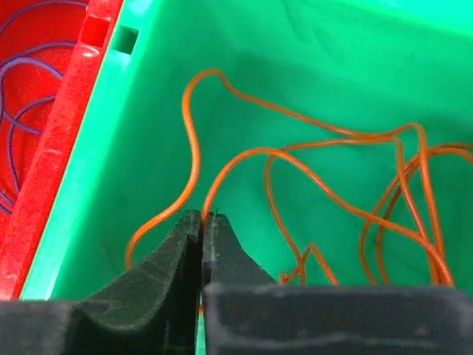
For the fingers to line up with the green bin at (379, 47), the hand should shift 5 cm right.
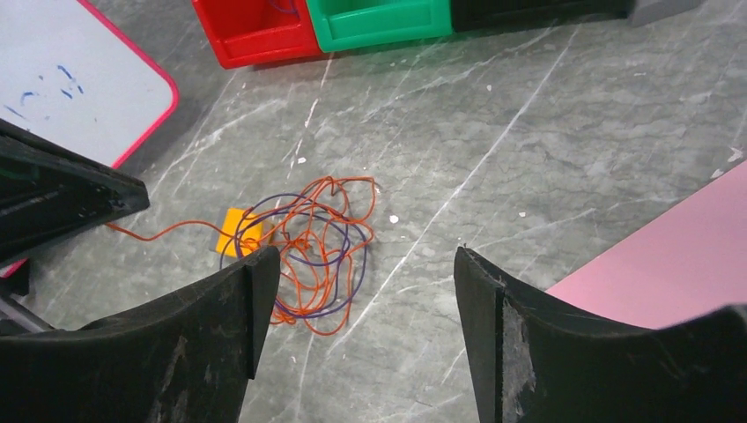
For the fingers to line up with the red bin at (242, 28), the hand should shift 14 cm left.
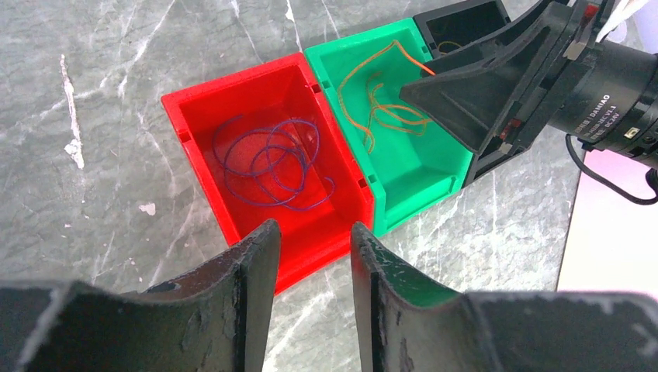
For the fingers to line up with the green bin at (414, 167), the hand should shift 10 cm right.
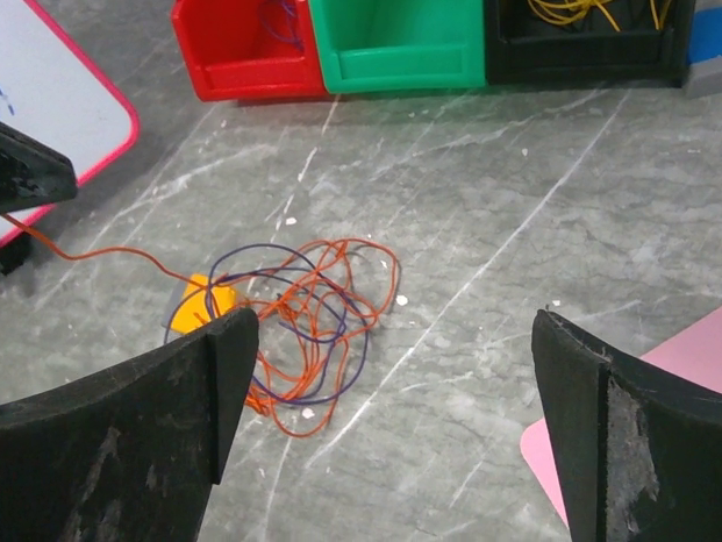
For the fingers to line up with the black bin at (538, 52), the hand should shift 9 cm right.
